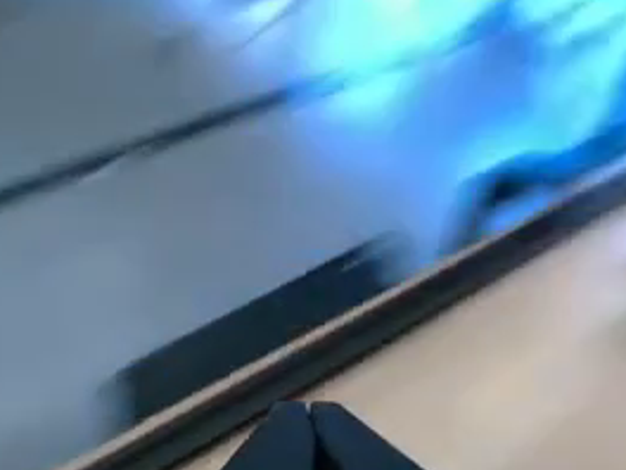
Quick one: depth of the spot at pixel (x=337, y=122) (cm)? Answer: 229.1 centimeters.
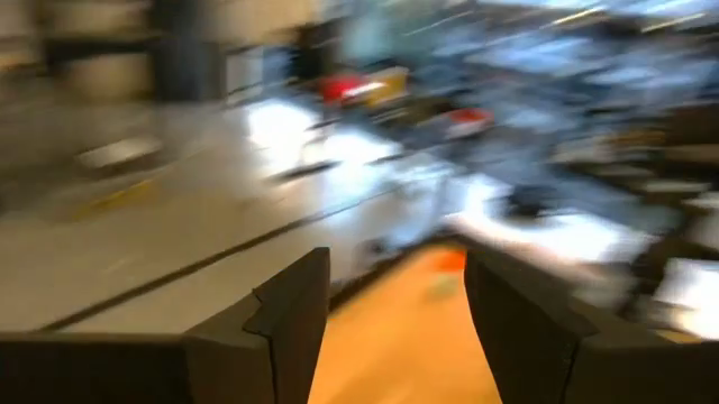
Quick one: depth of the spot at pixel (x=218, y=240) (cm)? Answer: 208.8 centimeters.
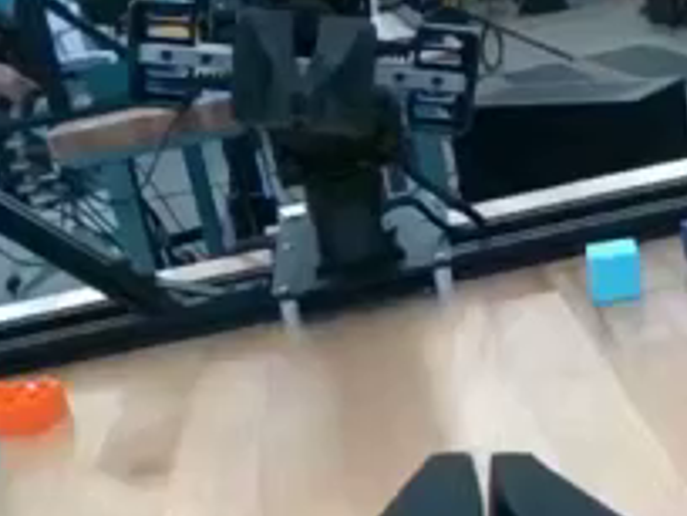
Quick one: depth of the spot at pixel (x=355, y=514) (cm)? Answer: 47.9 centimeters.
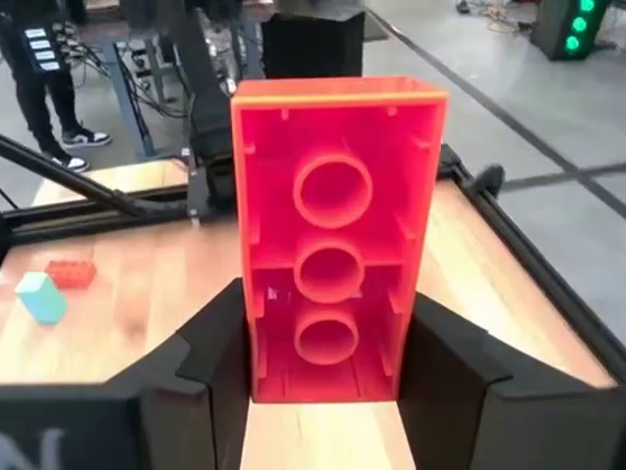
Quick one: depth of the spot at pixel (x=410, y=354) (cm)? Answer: 8.4 centimeters.
